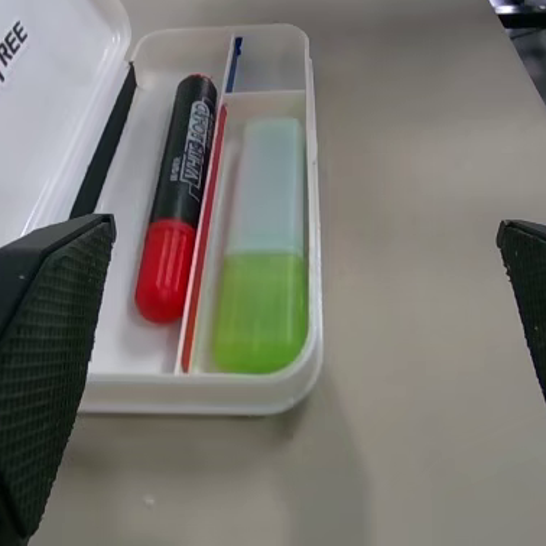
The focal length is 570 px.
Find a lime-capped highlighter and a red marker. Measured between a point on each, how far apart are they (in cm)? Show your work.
Lime-capped highlighter: at (262, 315), depth ≈ 15.1 cm
Red marker: at (159, 289), depth ≈ 16.2 cm
Difference across the image ≈ 3.0 cm
Depth difference = 16.2 - 15.1 = 1.1 cm
Straight-line distance = √(difference across the image² + depth difference²) = √(3.0² + 1.1²) = 3.2 cm
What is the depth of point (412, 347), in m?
0.161
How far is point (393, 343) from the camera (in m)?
0.163
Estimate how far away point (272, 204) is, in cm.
18.2
